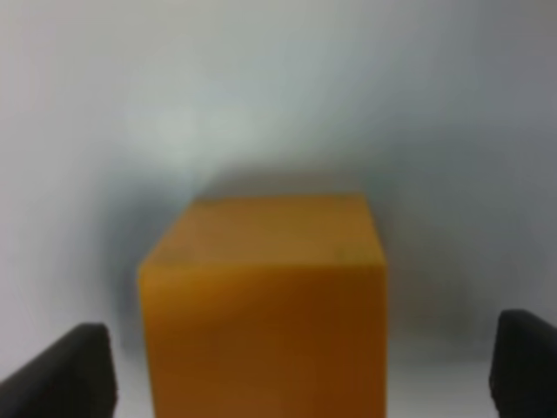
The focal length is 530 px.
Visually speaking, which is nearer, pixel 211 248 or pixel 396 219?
pixel 211 248

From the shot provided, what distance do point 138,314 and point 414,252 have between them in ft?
0.226

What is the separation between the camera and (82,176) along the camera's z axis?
122 millimetres

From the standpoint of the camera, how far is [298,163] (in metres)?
0.120

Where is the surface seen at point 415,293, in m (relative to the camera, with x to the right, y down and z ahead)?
(0.033, 0.020, 0.129)

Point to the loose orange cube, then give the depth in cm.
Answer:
(261, 306), 8.5 cm

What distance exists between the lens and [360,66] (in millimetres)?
114

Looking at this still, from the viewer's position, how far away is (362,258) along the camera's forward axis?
84mm

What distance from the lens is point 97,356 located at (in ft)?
0.361

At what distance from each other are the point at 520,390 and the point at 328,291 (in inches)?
2.05

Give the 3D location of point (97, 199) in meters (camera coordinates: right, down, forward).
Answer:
(-0.042, -0.002, 0.124)

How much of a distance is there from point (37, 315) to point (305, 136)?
0.079m

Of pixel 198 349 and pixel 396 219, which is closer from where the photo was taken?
pixel 198 349

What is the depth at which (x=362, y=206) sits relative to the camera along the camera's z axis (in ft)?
0.368

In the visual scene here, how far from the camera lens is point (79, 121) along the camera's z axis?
0.390ft

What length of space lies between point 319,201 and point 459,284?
0.040 m

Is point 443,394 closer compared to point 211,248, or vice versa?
point 211,248

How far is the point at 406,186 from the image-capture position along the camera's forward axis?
0.121 meters
